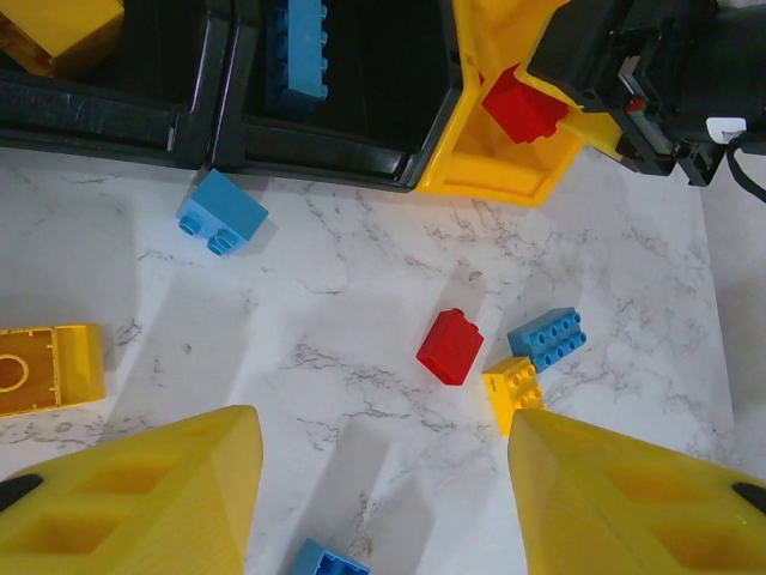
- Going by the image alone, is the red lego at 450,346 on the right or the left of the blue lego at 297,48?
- Right.
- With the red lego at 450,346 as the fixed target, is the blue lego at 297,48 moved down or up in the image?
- Down.
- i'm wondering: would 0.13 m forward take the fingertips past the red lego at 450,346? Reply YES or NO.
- NO.
